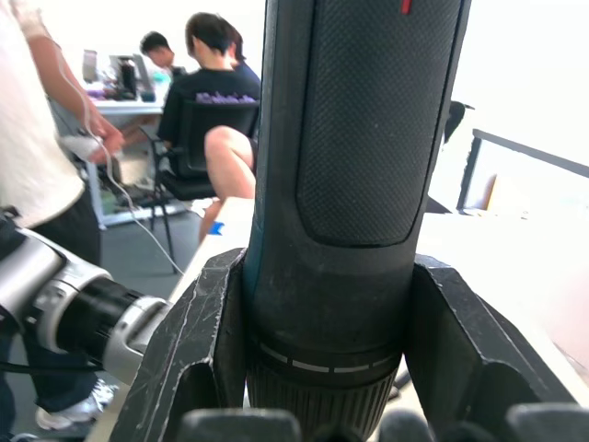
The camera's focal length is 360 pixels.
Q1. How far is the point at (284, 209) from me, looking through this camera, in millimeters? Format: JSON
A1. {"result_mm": 65}

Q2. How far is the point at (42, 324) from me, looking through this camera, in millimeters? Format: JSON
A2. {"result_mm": 244}

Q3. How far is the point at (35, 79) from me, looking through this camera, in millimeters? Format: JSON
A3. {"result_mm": 650}

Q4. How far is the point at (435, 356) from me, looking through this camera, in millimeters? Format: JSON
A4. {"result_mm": 68}

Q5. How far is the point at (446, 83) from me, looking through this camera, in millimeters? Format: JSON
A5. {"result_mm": 61}

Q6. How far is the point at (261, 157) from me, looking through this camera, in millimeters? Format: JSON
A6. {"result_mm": 67}

